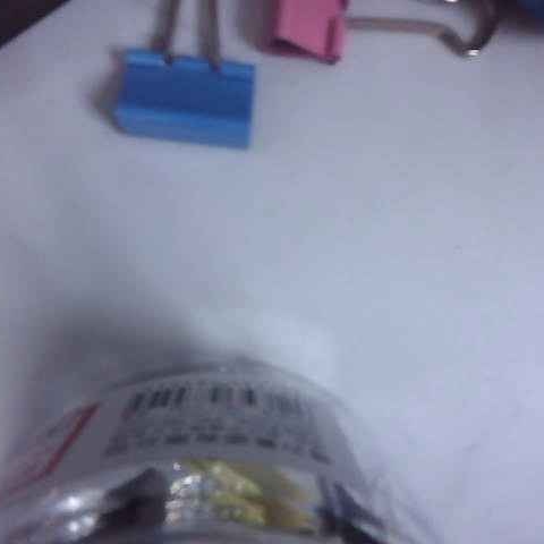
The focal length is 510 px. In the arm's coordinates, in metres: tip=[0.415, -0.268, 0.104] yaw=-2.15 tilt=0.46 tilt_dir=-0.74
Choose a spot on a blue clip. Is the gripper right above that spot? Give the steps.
Blue clip: at (184, 99)
Spot straight below the gripper: (240, 479)
Error right in the picture ≈ -0.013 m
Error up in the picture ≈ 0.071 m
Picture right, in the arm's axes = (cos(yaw), sin(yaw)) = (cos(-2.15), sin(-2.15)) = (-0.547, -0.837)
Picture up, in the arm's axes = (-sin(yaw), cos(yaw)) = (0.837, -0.547)
Move = error right × picture right + error up × picture up = -0.013 × (-0.547, -0.837) + 0.071 × (0.837, -0.547) = (0.067, -0.028) m
Target = tip + move = (0.415, -0.268) + (0.067, -0.028) = (0.482, -0.296) m
Distance to move = √(0.067² + (-0.028)²) = 0.073 m
Lined up (within 0.02 m)? 0.073 ≥ 0.02, so no
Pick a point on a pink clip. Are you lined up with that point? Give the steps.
Pink clip: at (309, 27)
Spot straight below the gripper: (240, 479)
Error right in the picture ≈ 0.012 m
Error up in the picture ≈ 0.086 m
Picture right, in the arm's axes = (cos(yaw), sin(yaw)) = (cos(-2.15), sin(-2.15)) = (-0.547, -0.837)
Picture up, in the arm's axes = (-sin(yaw), cos(yaw)) = (0.837, -0.547)
Move = error right × picture right + error up × picture up = 0.012 × (-0.547, -0.837) + 0.086 × (0.837, -0.547) = (0.065, -0.057) m
Target = tip + move = (0.415, -0.268) + (0.065, -0.057) = (0.480, -0.325) m
Distance to move = √(0.065² + (-0.057)²) = 0.086 m
Lined up (within 0.02 m)? 0.086 ≥ 0.02, so no
